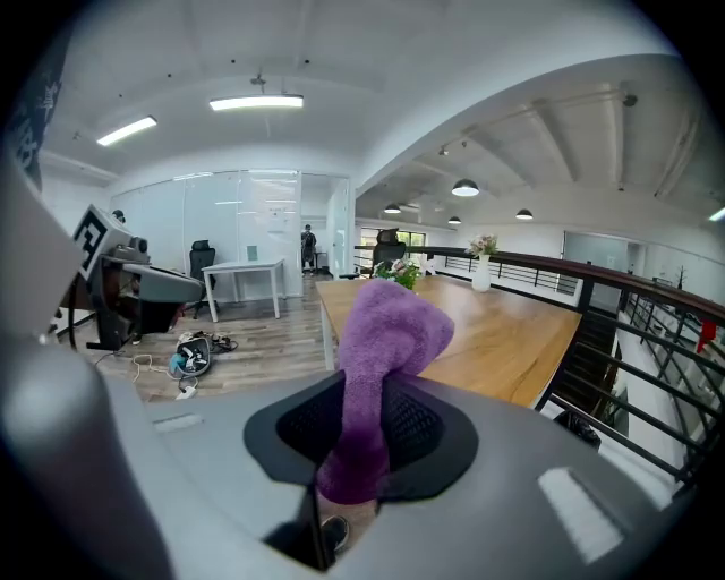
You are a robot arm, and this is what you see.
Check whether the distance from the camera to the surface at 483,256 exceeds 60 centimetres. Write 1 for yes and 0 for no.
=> 1
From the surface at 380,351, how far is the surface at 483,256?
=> 95.0 centimetres
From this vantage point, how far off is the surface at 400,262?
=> 48.1 centimetres
